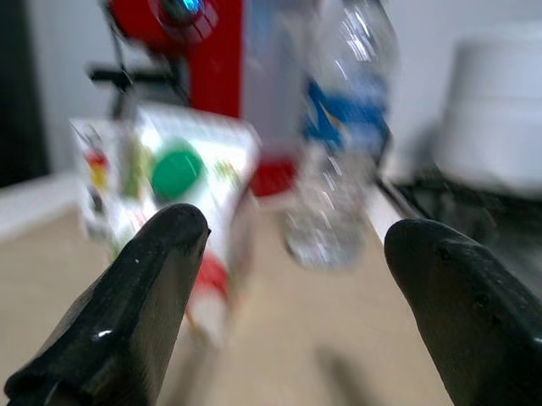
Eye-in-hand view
which one closer to camera, the green-cap carton at pixel <183, 195> or the bottle at pixel <344, 143>?
The green-cap carton.
For this image, determine the depth of the spot at <316, 243>.
25.5 centimeters.
which of the spot at <343, 314> and the spot at <92, 150> does the camera see from farther away
The spot at <92, 150>.
Estimate how far from the lens the spot at <362, 167> is.
23.3 centimeters.
how far apart the bottle at pixel <344, 143> and the green-cap carton at pixel <183, 195>
11.4 centimeters.
Is it more than 3.2 centimeters from the camera to the spot at <171, 342>? Write 1 for yes and 0 for no.
1
Camera distance of the spot at <422, 264>?
8.2 centimeters.
What's the depth to the spot at <486, 178>?
38.1 centimeters.
